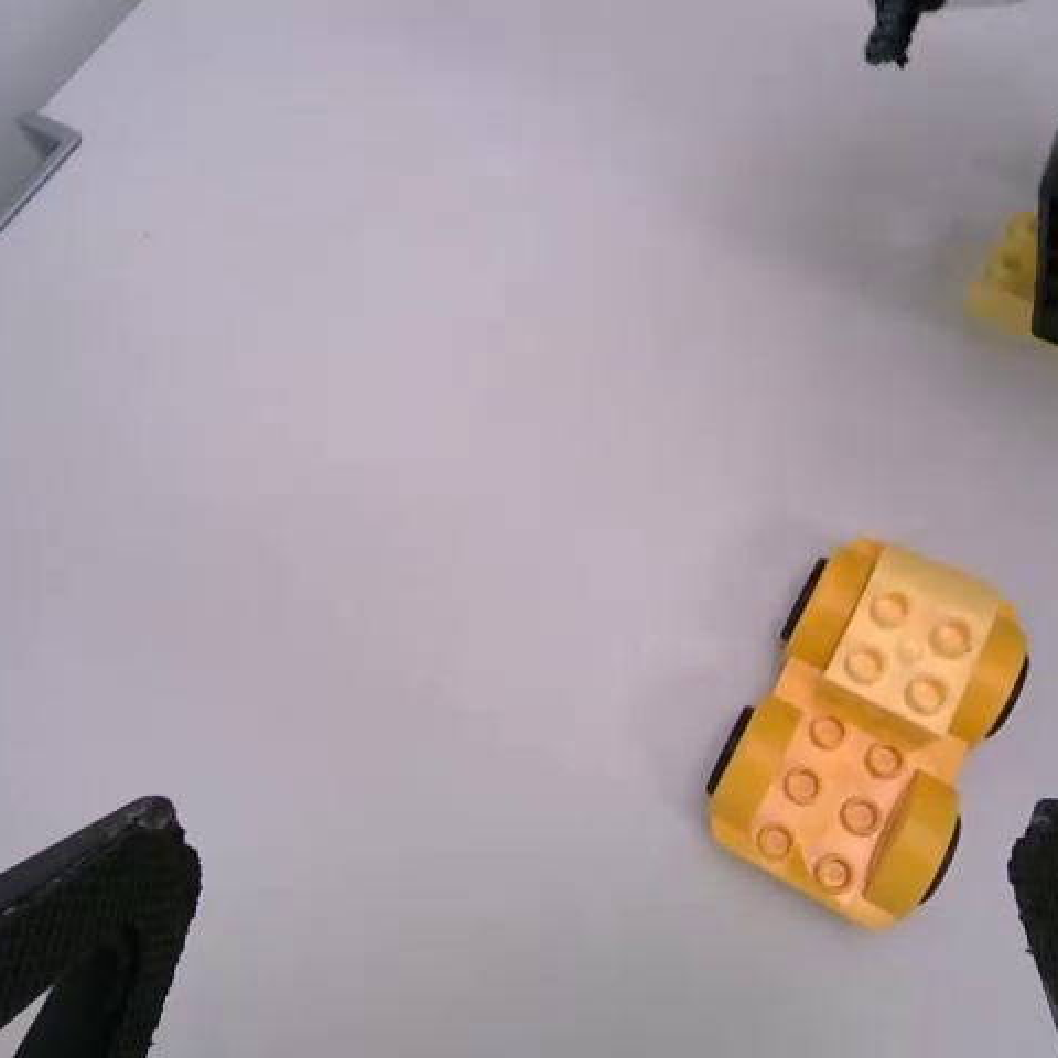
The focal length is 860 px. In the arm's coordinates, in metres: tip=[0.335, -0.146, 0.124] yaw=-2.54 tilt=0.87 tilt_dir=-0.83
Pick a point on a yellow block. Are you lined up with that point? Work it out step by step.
Yellow block: pixel (1006, 283)
Where the gripper would land if it went straight down: (689, 881)
Gap right in the image ≈ 0.112 m
Gap up in the image ≈ 0.181 m
Image right, in the arm's axes = (cos(yaw), sin(yaw)) = (cos(-2.54), sin(-2.54)) = (-0.824, -0.566)
Image up, in the arm's axes = (-sin(yaw), cos(yaw)) = (0.566, -0.824)
Move = gap right × image right + gap up × image up = 0.112 × (-0.824, -0.566) + 0.181 × (0.566, -0.824) = (0.010, -0.213) m
Goal = tip + move = (0.335, -0.146) + (0.010, -0.213) = (0.345, -0.359) m
Length of the move = √(0.010² + (-0.213)²) = 0.213 m
Lined up (within 0.02 m)? 0.213 ≥ 0.02, so no
